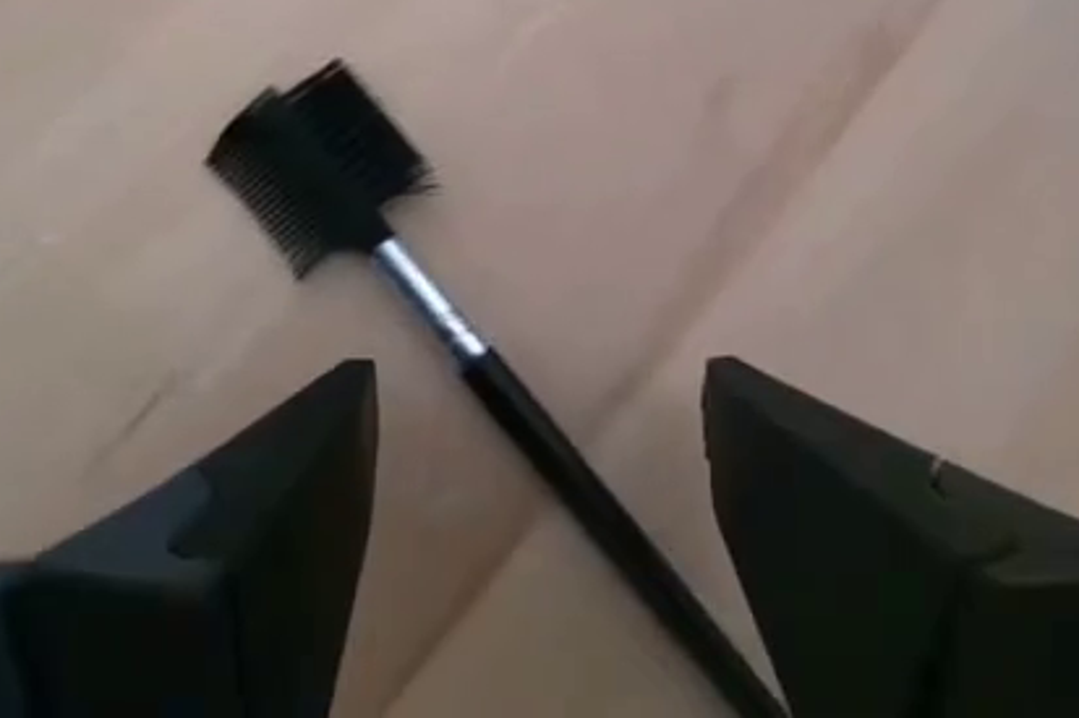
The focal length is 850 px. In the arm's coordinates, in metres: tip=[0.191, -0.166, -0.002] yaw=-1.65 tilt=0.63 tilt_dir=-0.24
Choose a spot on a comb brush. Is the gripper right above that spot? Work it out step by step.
Comb brush: pixel (434, 298)
Spot straight below the gripper: (529, 411)
Error right in the image ~ -0.013 m
Error up in the image ~ 0.017 m
Image right, in the arm's axes = (cos(yaw), sin(yaw)) = (cos(-1.65), sin(-1.65)) = (-0.079, -0.997)
Image up, in the arm's axes = (-sin(yaw), cos(yaw)) = (0.997, -0.079)
Move = error right * image right + error up * image up = -0.013 * (-0.079, -0.997) + 0.017 * (0.997, -0.079) = (0.018, 0.012) m
New position = tip + move = (0.191, -0.166) + (0.018, 0.012) = (0.209, -0.154) m
Distance to move = sqrt(0.018**2 + 0.012**2) = 0.022 m
Lined up (within 0.02 m)? 0.022 >= 0.02, so no
